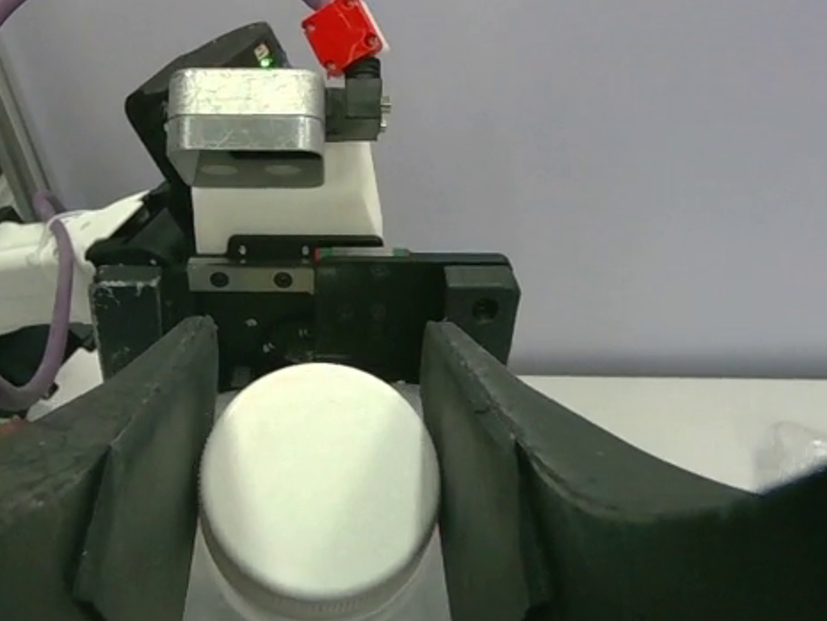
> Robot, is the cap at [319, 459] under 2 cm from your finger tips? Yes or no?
no
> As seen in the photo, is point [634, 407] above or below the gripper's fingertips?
below
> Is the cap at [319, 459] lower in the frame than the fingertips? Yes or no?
yes
